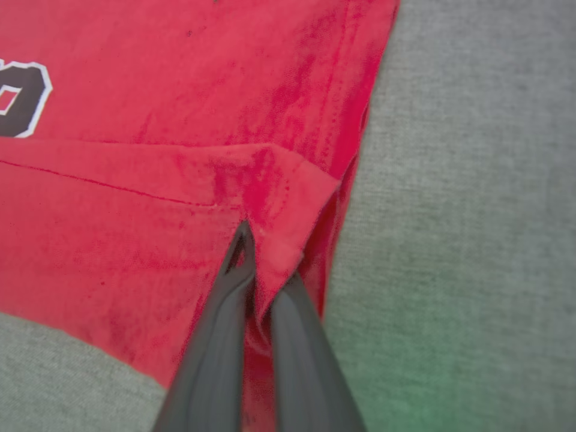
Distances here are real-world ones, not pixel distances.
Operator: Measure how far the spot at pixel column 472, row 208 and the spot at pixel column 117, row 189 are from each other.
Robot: 12.1 centimeters
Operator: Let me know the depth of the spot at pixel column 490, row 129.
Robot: 10.1 centimeters
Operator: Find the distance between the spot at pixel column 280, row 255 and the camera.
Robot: 8.1 centimeters
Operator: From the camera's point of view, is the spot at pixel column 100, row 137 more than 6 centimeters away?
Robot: Yes
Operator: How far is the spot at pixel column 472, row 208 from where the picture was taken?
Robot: 9.7 centimeters
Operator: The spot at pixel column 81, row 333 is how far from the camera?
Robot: 9.9 centimeters
